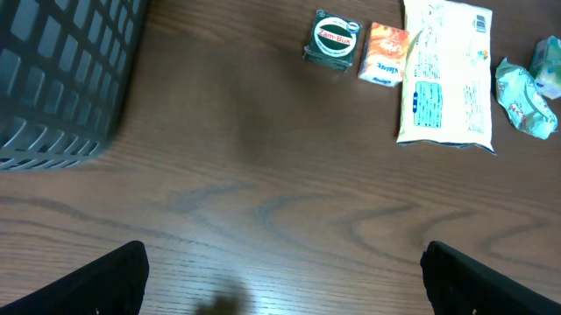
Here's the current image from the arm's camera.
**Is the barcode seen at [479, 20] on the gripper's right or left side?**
right

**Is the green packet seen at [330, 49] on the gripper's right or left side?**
right

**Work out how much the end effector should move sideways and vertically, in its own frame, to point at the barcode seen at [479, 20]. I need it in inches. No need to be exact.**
right: 10 inches, up: 3 inches

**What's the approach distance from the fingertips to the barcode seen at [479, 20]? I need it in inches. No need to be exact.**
14 inches

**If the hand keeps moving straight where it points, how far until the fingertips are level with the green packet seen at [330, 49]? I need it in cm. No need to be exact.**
31 centimetres

